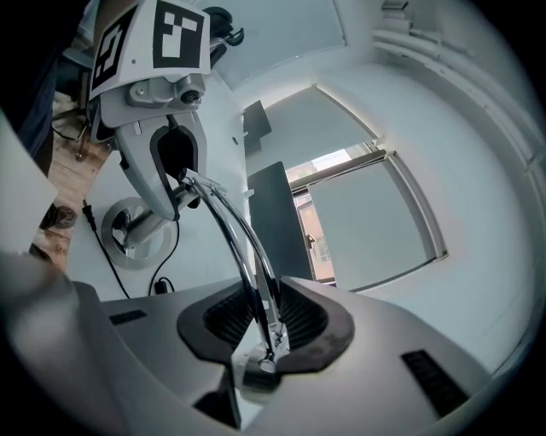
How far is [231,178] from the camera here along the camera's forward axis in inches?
25.30

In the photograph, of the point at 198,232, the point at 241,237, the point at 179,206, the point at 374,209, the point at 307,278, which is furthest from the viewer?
the point at 374,209

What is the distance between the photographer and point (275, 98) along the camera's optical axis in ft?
4.380

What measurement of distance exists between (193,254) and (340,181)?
886mm

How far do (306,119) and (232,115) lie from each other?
0.664 m

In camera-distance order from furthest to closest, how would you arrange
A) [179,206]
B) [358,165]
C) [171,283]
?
[358,165]
[171,283]
[179,206]

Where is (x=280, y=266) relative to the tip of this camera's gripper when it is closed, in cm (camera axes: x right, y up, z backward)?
(4.1, -15.8, -40.4)

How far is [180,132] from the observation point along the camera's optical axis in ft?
0.346

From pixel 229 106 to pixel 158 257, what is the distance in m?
1.271

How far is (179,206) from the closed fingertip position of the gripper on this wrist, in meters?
0.117

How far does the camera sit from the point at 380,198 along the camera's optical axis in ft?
2.124

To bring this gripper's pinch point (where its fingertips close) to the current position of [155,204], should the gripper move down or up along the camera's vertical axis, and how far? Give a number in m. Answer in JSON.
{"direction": "up", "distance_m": 0.063}

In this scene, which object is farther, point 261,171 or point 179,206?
point 261,171

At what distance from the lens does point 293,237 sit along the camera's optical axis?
53.2 cm

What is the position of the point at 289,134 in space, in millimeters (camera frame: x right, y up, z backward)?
(154, 714, -1020)

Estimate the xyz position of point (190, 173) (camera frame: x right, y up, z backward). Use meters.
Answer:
(-0.075, 0.039, -0.105)

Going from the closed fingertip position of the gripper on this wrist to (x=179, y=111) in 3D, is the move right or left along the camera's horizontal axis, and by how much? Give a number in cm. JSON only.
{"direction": "left", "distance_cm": 8.9}

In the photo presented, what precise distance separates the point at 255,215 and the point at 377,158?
921 mm

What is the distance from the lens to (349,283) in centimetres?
59.2

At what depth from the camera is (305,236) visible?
42.88 inches

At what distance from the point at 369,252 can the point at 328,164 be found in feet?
2.129

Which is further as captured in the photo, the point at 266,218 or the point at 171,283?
the point at 266,218

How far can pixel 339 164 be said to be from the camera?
0.828m

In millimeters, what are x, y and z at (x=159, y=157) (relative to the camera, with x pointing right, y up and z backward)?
(-101, 52, -88)

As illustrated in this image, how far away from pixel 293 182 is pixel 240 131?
2.088ft

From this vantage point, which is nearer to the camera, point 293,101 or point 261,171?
point 261,171

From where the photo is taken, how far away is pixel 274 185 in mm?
660
